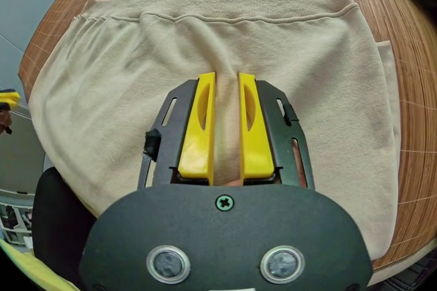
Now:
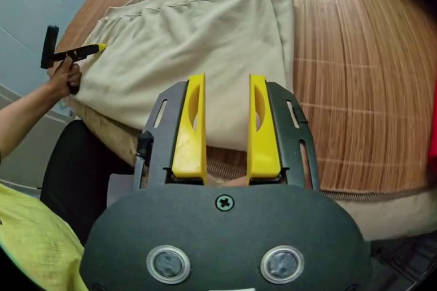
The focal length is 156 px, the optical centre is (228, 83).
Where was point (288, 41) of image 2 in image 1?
[398, 130]
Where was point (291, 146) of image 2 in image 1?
on the gripper
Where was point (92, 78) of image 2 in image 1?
[62, 136]
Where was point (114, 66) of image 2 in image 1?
[98, 137]
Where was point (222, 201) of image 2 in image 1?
on the gripper
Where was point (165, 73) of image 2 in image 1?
hidden
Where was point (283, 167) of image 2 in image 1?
on the gripper
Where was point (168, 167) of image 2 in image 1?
on the gripper
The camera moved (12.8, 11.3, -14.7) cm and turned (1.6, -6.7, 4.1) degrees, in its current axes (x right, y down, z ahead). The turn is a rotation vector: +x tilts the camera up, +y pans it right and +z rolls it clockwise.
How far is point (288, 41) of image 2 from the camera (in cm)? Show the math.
In image 1: (398, 130)
Lens distortion: too large to triangulate
Depth by eye ≈ 23.6 cm
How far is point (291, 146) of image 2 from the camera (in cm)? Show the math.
In image 1: it moves with the camera, so can't triangulate
Depth by eye ≈ 6.8 cm
